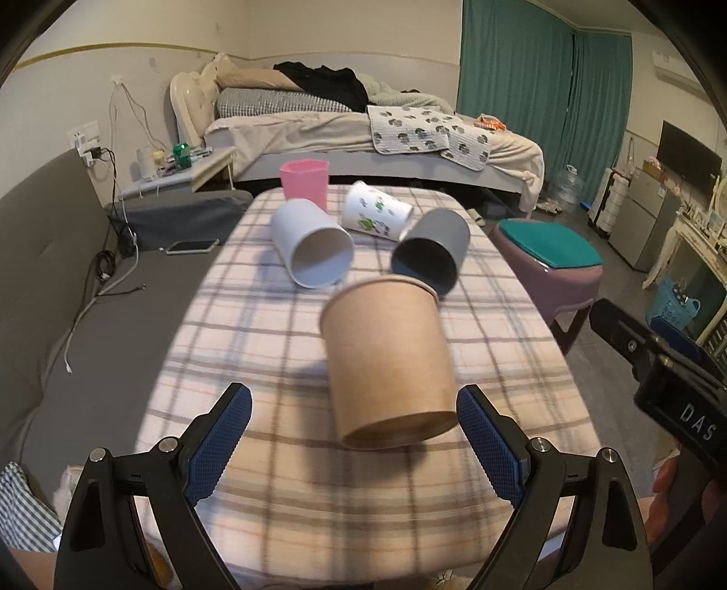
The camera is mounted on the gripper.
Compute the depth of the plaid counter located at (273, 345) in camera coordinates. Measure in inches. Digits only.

9.4

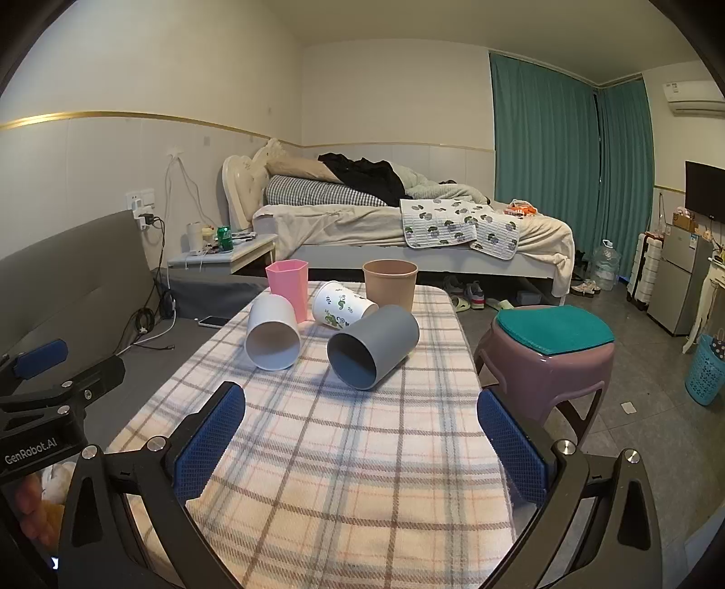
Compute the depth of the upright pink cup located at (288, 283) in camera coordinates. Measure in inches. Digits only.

16.5

